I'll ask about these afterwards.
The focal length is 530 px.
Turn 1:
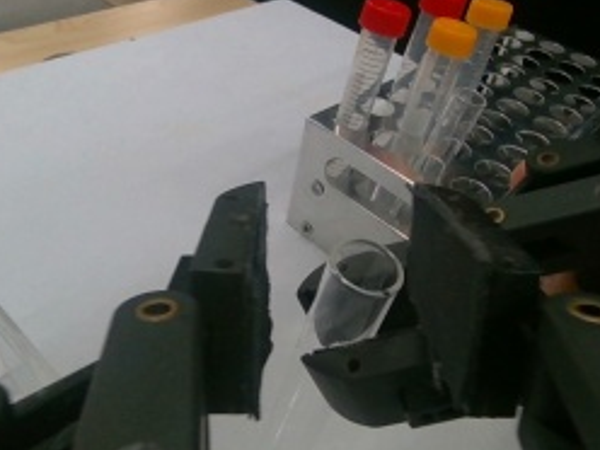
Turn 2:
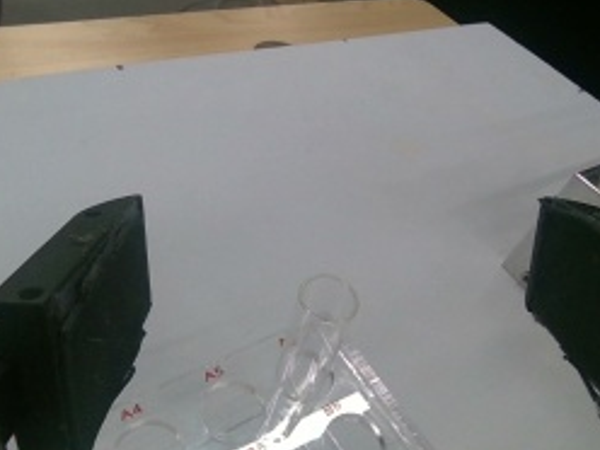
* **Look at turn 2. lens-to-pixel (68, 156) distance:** 290 mm
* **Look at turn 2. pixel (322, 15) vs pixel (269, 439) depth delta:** 392 mm
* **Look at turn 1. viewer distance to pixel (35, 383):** 147 mm
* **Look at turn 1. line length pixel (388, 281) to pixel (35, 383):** 103 mm
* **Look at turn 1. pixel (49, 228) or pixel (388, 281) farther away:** pixel (49, 228)
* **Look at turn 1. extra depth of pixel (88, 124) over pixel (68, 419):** 283 mm
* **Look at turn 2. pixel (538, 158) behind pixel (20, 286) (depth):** 332 mm
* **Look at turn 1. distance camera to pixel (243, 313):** 79 mm
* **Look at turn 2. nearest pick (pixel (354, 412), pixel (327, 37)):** pixel (354, 412)
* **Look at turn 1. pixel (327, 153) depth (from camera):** 266 mm
